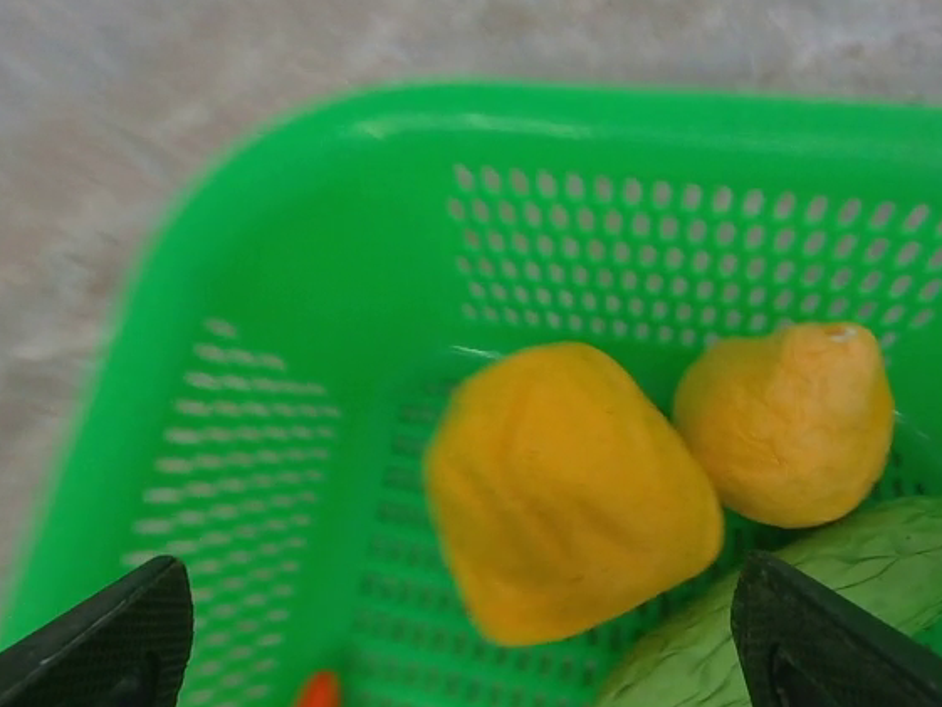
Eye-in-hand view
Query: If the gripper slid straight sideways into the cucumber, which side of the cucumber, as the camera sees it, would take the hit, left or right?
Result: left
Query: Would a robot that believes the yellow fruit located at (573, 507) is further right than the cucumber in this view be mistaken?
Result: yes
